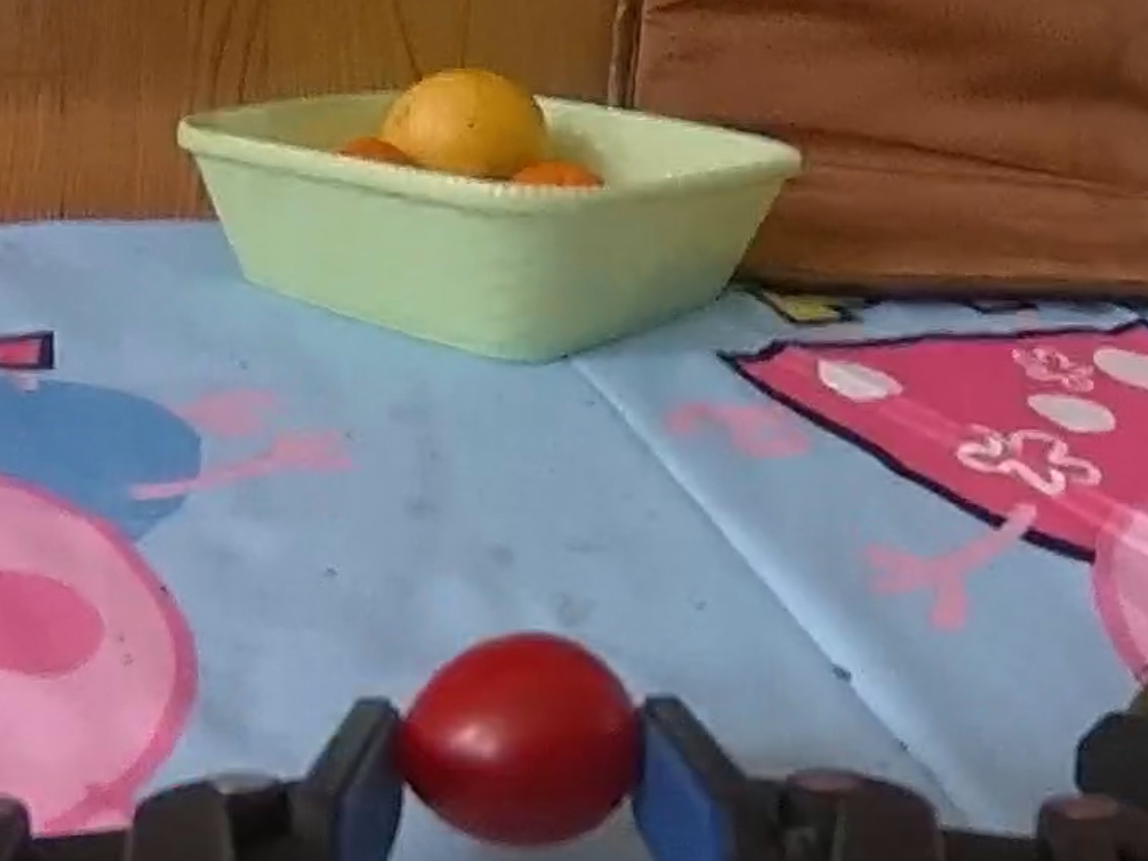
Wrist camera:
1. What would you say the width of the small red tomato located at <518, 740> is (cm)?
2.8 cm
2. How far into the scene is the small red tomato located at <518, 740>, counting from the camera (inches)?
5.4 in
